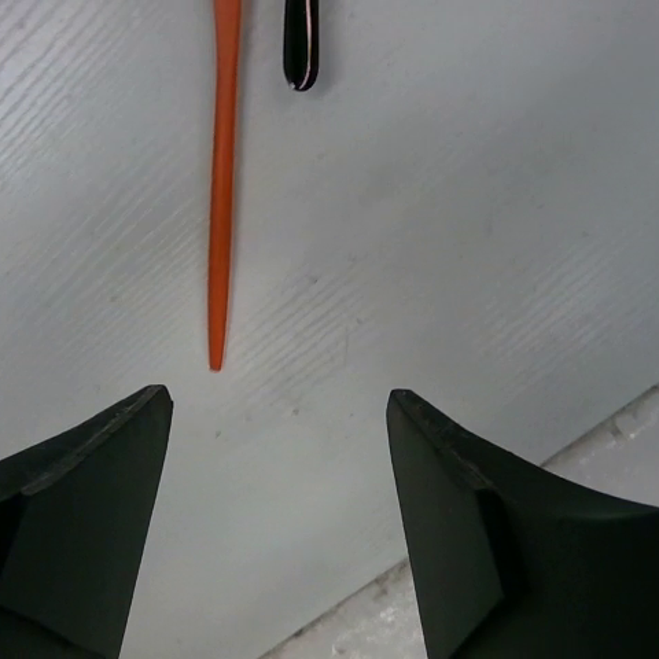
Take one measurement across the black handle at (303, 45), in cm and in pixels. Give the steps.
Physical size ≈ 1.1 cm
Opposite edges: (283, 45), (317, 45)
Size in the image = 317 − 283 = 34 px
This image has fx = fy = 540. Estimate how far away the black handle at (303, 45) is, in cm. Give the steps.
Distance from the camera = focal length × physical size / size in the image = 540 × 1.1 / 34 = 17.5 cm
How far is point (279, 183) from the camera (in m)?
0.193
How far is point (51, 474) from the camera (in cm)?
8.4
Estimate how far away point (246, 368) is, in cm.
22.1
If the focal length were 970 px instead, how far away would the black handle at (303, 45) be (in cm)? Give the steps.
Distance from the camera = focal length × physical size / size in the image = 970 × 1.1 / 34 = 31.4 cm
